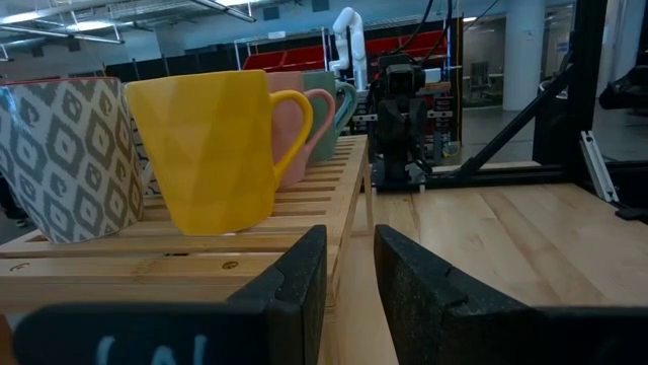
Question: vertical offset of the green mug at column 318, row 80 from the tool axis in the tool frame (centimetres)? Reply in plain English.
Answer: The up/down offset of the green mug at column 318, row 80 from the tool axis, in the tool frame, is 4.2 cm up.

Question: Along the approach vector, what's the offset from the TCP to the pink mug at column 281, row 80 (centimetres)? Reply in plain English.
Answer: Counting only the direction the gripper points, the pink mug at column 281, row 80 is ahead of the jaw tips by 18.9 cm.

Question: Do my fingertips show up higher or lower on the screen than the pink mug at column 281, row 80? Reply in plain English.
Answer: In the photo, the fingertips appear lower than the pink mug at column 281, row 80.

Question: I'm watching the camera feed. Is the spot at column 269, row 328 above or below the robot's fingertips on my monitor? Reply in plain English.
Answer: In the image, the spot at column 269, row 328 is below the robot's fingertips.

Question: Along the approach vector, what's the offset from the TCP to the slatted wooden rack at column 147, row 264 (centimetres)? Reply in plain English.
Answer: Counting only the direction the gripper points, the slatted wooden rack at column 147, row 264 is ahead of the jaw tips by 6.4 cm.

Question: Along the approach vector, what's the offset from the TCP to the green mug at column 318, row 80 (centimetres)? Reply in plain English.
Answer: Counting only the direction the gripper points, the green mug at column 318, row 80 is ahead of the jaw tips by 25.9 cm.

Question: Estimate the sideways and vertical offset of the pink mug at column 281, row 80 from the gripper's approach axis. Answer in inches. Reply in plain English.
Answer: To line the gripper up with the pink mug at column 281, row 80 in its own frame, it should move 1.9 in to the left and 1.8 in up.

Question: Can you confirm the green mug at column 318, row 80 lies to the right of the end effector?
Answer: no

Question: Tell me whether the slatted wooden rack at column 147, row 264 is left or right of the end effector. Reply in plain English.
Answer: With respect to the fingers, the slatted wooden rack at column 147, row 264 is located on the left.

